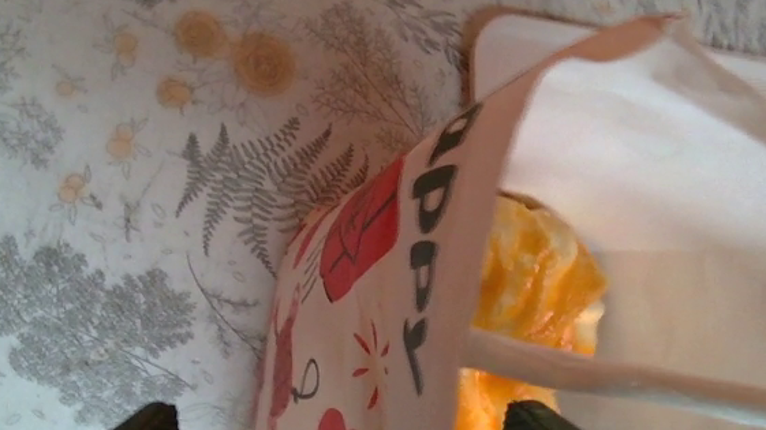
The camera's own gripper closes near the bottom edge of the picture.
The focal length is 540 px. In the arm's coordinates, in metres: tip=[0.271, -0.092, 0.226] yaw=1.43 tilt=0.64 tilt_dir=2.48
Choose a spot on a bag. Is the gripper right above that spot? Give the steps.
Bag: pixel (358, 326)
Spot straight below the gripper: (208, 332)
Gap right in the picture ≈ 0.019 m
Gap up in the picture ≈ 0.015 m
Picture right, in the arm's axes = (cos(yaw), sin(yaw)) = (cos(1.43), sin(1.43)) = (0.140, 0.990)
Picture up, in the arm's axes = (-sin(yaw), cos(yaw)) = (-0.990, 0.140)
Move = gap right × picture right + gap up × picture up = 0.019 × (0.140, 0.990) + 0.015 × (-0.990, 0.140) = (-0.012, 0.021) m
Goal = tip + move = (0.271, -0.092) + (-0.012, 0.021) = (0.259, -0.071) m
Distance to move = √((-0.012)² + 0.021²) = 0.024 m
Lined up (within 0.02 m)? 0.024 ≥ 0.02, so no
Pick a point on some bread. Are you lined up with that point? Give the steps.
Bread: pixel (537, 272)
Spot straight below the gripper: (208, 332)
Gap right in the picture ≈ 0.067 m
Gap up in the picture ≈ 0.029 m
Picture right, in the arm's axes = (cos(yaw), sin(yaw)) = (cos(1.43), sin(1.43)) = (0.140, 0.990)
Picture up, in the arm's axes = (-sin(yaw), cos(yaw)) = (-0.990, 0.140)
Move = gap right × picture right + gap up × picture up = 0.067 × (0.140, 0.990) + 0.029 × (-0.990, 0.140) = (-0.019, 0.070) m
Goal = tip + move = (0.271, -0.092) + (-0.019, 0.070) = (0.252, -0.022) m
Distance to move = √((-0.019)² + 0.070²) = 0.073 m
Lined up (within 0.02 m)? 0.073 ≥ 0.02, so no
